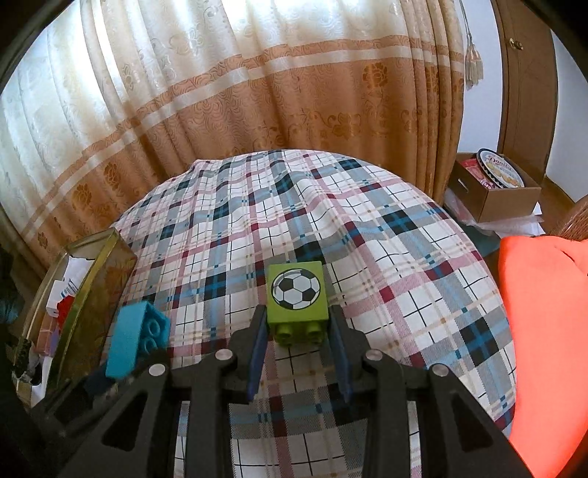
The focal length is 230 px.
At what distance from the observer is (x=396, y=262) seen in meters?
0.142

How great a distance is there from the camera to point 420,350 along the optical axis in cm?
10.1

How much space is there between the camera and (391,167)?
0.654m

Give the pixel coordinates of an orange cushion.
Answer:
(544, 331)

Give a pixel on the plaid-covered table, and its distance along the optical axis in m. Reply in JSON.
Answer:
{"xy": [404, 257], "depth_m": 0.142}

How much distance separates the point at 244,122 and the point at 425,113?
1.558 feet

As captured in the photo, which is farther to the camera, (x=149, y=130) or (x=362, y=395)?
(x=149, y=130)

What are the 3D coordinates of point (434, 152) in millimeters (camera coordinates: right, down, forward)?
(415, -306, 540)

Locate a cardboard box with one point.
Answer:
[496, 191]

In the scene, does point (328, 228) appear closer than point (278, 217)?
Yes

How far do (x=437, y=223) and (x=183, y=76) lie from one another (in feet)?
1.772

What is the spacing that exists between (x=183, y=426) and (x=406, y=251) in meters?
0.194

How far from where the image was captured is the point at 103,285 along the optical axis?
6.79 inches

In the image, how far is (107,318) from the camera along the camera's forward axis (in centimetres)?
16.9

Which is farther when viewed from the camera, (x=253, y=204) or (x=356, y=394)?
(x=253, y=204)

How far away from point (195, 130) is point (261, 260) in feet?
1.406

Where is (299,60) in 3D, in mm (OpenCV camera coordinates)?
(7, -466, 399)

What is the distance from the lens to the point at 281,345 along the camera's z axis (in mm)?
124

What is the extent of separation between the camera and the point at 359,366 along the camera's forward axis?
72 millimetres

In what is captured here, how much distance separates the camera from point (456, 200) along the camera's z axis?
2.224ft
